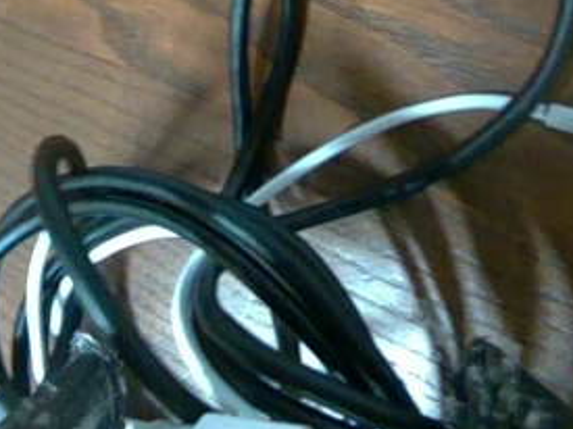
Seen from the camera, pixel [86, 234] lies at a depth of 145 mm.
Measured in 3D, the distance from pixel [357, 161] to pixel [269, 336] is 44 mm.
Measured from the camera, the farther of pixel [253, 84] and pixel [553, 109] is pixel [253, 84].
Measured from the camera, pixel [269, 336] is 156 mm away.
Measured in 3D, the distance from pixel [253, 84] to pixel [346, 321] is 67 mm.
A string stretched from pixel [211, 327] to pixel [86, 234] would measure 38 mm.
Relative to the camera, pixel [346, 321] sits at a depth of 119 mm.
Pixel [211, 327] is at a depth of 127 mm.
